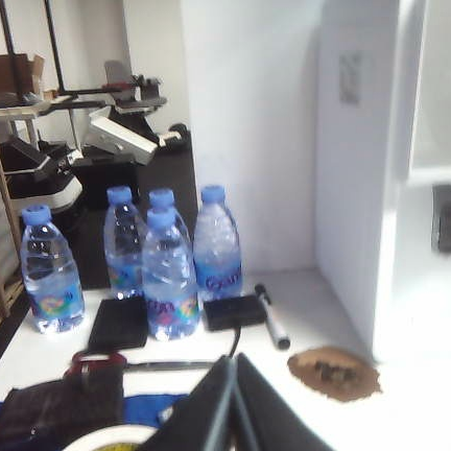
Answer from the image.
> What is the maximum extent of the bottle at pixel (49,268)?
(A) 3 inches (B) 7 inches (C) 13 inches (D) 25 inches
(B)
> Need depth of the tape roll from the camera.
(A) 15 inches (B) 31 inches
(A)
> How far off is the bottle at pixel (49,268) from whoever took this picture?
(A) 6 inches (B) 3 inches (C) 24 inches (D) 12 inches
(C)
